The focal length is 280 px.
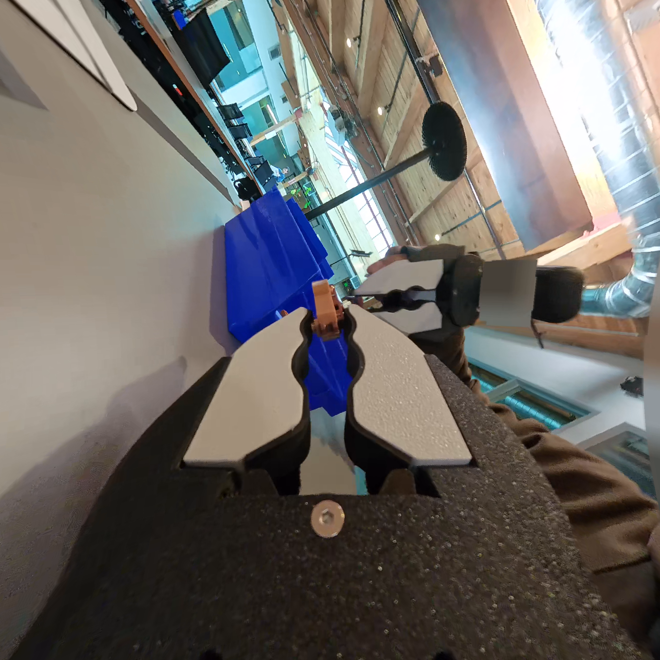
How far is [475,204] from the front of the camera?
4.099 metres

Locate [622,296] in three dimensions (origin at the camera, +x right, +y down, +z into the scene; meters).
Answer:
(1.903, -0.218, 1.804)

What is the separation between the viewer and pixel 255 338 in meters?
0.103

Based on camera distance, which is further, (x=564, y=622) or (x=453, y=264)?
(x=453, y=264)

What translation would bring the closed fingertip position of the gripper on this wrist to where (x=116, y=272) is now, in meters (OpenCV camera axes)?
(-0.118, -0.023, 0.010)

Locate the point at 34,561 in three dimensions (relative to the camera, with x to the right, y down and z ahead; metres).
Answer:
(-0.077, 0.061, 0.073)

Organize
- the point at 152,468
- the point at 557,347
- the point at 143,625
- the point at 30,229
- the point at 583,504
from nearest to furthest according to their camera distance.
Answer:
the point at 143,625
the point at 152,468
the point at 30,229
the point at 583,504
the point at 557,347

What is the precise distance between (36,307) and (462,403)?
0.153 metres

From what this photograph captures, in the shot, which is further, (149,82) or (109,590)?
(149,82)

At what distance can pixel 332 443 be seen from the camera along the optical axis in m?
0.430

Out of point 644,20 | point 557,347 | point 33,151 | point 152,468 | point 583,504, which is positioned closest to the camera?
point 152,468

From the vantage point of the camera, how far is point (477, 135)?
1.995m

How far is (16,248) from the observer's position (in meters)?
0.108

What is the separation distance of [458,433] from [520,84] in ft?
9.453

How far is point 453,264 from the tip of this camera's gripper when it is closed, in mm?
175

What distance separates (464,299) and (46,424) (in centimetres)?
29.6

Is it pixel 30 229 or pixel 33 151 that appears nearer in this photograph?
pixel 30 229

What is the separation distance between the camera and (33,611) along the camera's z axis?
68 millimetres

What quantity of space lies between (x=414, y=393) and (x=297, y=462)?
0.038 m

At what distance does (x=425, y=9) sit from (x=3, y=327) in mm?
2951

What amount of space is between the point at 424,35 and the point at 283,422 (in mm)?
4947

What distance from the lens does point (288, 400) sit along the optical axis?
0.078 m

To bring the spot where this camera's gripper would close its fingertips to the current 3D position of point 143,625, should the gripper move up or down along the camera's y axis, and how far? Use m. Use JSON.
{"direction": "down", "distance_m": 0.051}

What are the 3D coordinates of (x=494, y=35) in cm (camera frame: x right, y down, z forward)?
(113.6, -203.6, 191.3)

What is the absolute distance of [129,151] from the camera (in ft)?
0.798

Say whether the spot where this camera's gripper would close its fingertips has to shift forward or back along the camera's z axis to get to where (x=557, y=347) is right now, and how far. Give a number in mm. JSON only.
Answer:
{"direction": "forward", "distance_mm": 3214}

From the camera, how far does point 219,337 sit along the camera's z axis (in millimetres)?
238
